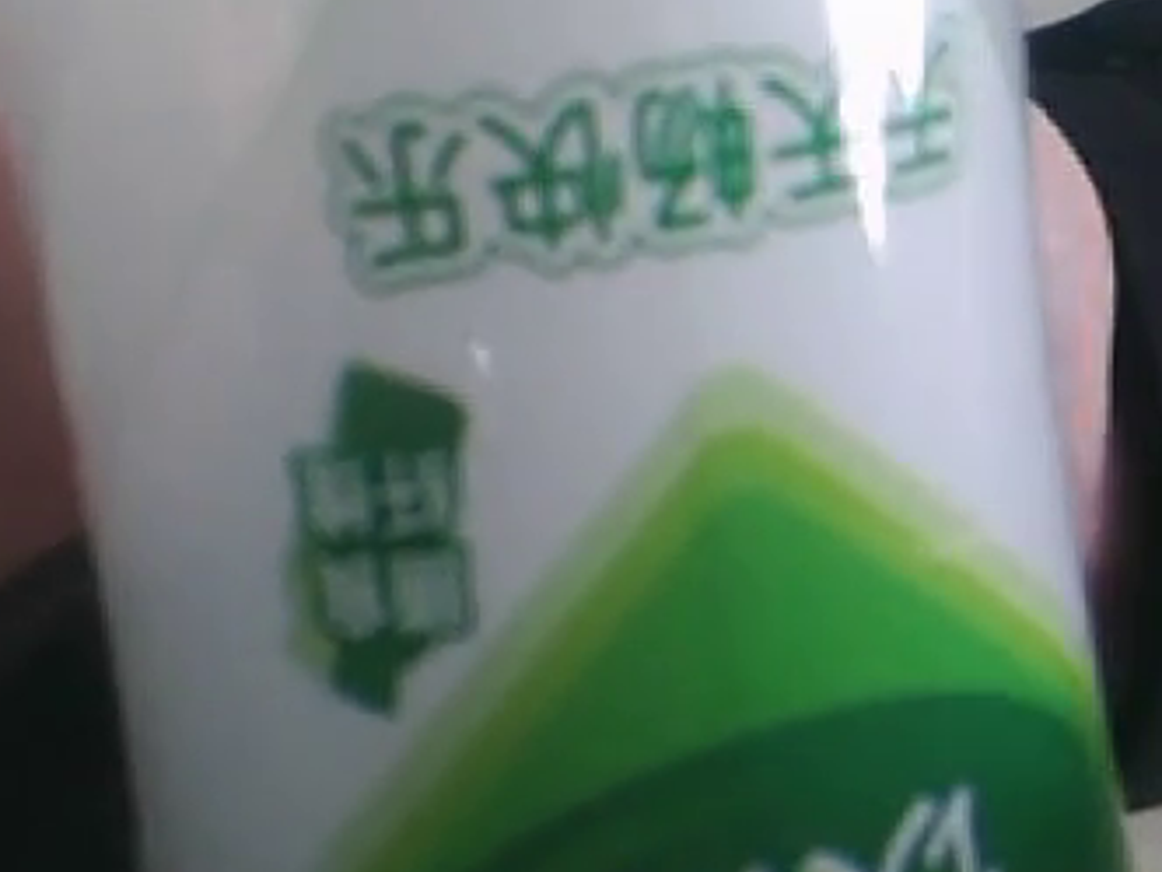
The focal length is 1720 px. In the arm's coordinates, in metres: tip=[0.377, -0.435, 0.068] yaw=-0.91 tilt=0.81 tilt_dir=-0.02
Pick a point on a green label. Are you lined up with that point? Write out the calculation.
Green label: pixel (866, 723)
Spot straight below the gripper: (411, 634)
Offset right in the image ≈ -0.022 m (measured in the arm's xy plane; from this camera angle, the point appears right of the landing spot)
Offset up in the image ≈ -0.003 m
Image right, in the arm's axes = (cos(yaw), sin(yaw)) = (cos(-0.91), sin(-0.91)) = (0.614, -0.790)
Image up, in the arm's axes = (-sin(yaw), cos(yaw)) = (0.790, 0.614)
Move = offset right · image right + offset up · image up = -0.022 · (0.614, -0.790) + (-0.003) · (0.790, 0.614) = (-0.016, 0.016) m
Target = tip + move = (0.377, -0.435) + (-0.016, 0.016) = (0.361, -0.419) m
Distance to move = √((-0.016)² + 0.016²) = 0.023 m
Lined up (within 0.02 m)? 0.023 ≥ 0.02, so no
